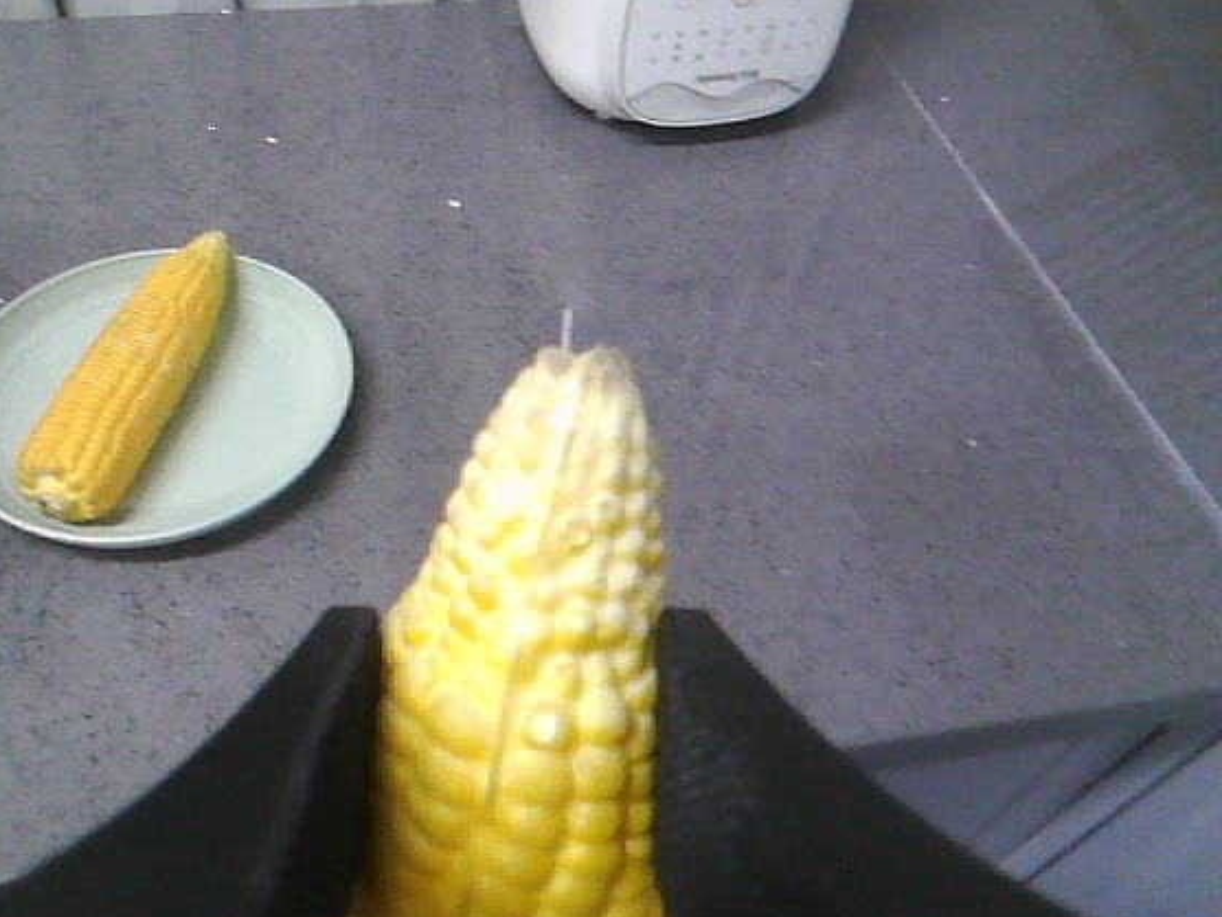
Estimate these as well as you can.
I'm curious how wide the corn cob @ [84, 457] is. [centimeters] It's about 4.7cm across.
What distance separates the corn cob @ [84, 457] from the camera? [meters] I'd say 0.494m.
